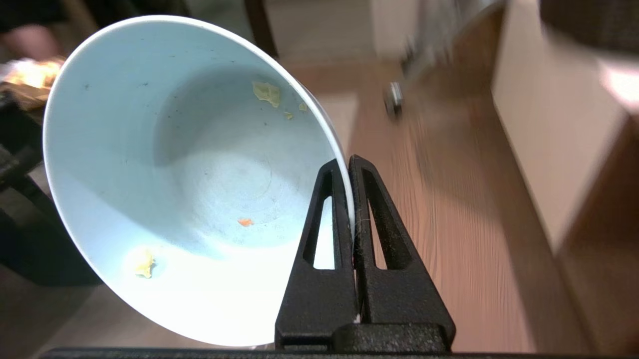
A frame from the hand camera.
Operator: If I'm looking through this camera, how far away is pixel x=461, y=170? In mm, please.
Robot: 1059 millimeters
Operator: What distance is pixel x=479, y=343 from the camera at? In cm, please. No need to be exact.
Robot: 64 centimeters
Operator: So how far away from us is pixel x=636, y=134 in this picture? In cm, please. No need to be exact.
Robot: 40 centimeters
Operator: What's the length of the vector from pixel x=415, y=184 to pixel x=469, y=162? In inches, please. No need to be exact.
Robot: 9 inches
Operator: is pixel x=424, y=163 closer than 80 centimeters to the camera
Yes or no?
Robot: no
